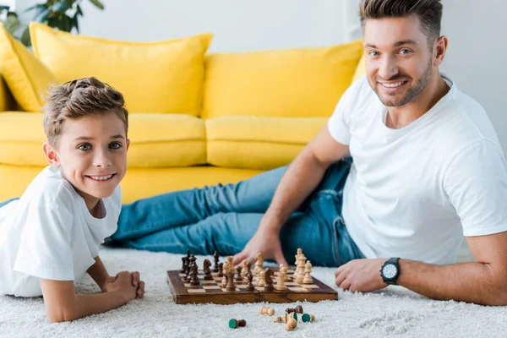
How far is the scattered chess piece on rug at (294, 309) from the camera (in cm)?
143.3
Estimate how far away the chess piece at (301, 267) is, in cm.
176.0
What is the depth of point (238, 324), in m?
1.326
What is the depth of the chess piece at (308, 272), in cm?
172.2
